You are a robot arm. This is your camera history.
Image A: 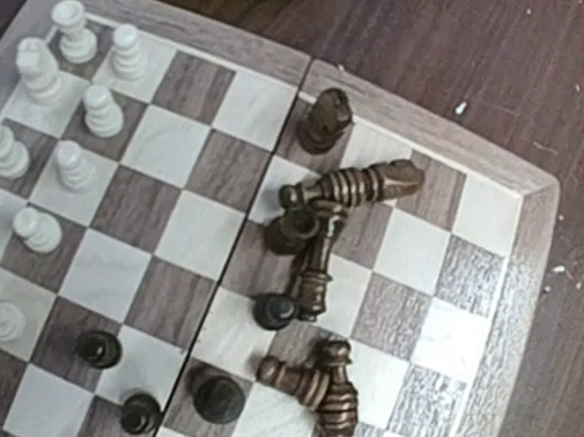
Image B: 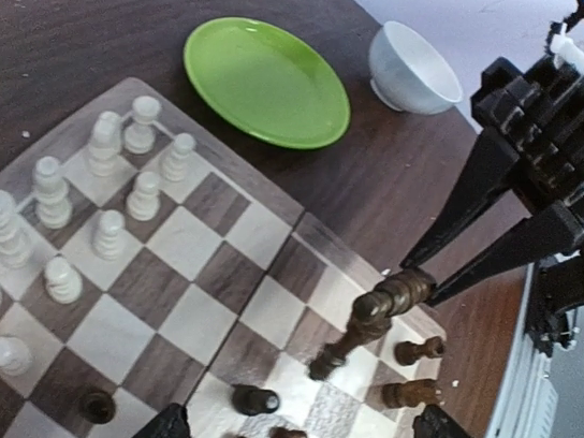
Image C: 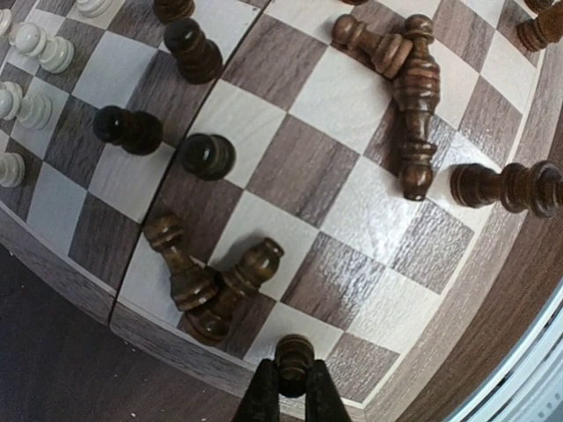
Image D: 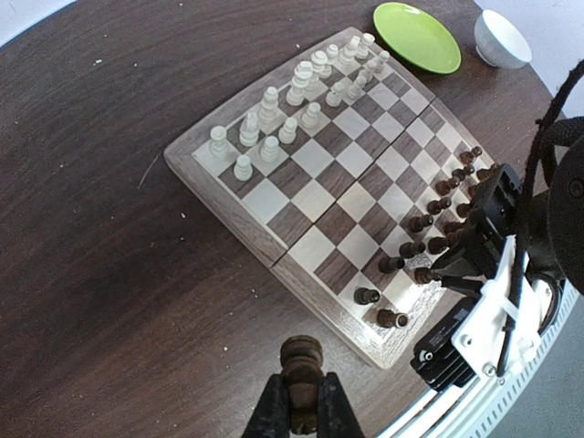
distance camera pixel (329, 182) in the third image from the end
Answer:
286 millimetres
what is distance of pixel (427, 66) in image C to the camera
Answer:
83 millimetres
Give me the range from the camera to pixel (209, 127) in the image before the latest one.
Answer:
97 millimetres
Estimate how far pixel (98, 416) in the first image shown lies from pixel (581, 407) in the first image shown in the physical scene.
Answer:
246 millimetres
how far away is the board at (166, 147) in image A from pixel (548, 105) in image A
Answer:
227 millimetres
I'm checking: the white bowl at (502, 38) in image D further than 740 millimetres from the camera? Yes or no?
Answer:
no
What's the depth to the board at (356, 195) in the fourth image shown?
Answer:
281 millimetres
